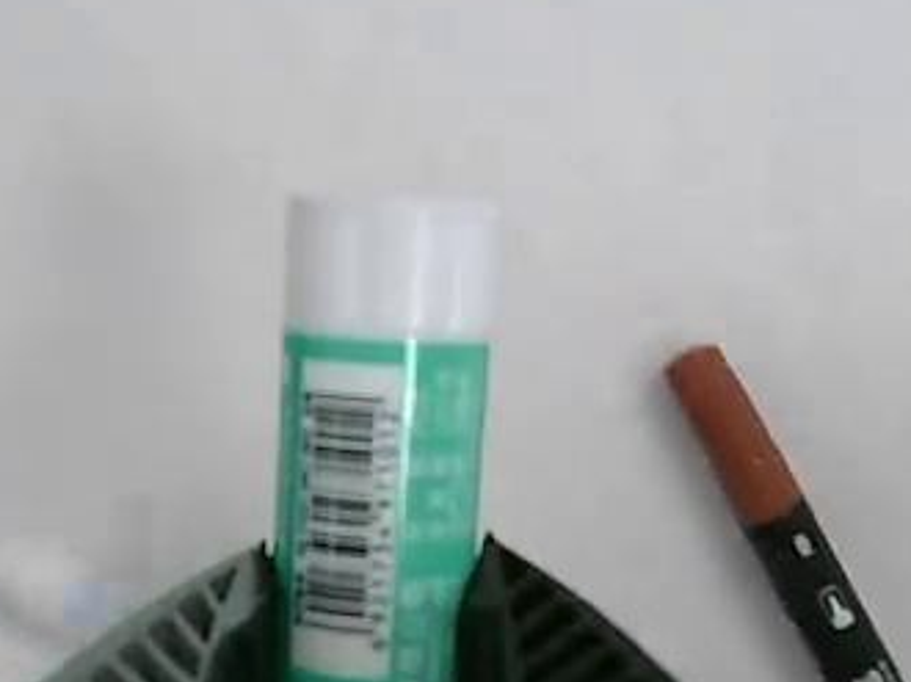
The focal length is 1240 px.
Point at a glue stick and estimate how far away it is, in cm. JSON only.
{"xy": [387, 429], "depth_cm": 12.3}
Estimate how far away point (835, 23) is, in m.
0.178
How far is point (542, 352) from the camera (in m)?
0.192
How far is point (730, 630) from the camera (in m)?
0.192
